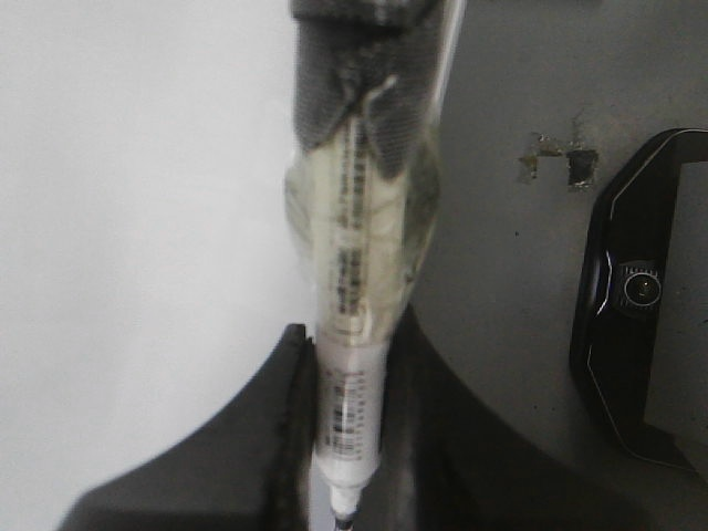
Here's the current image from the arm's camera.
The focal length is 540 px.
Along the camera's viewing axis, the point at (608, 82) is 98.7 centimeters out.
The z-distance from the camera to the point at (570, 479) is 6.9 centimeters.
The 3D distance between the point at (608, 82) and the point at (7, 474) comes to 103.4 centimeters.
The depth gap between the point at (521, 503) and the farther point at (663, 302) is 73.3 centimeters.
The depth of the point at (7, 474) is 27.9 centimeters.
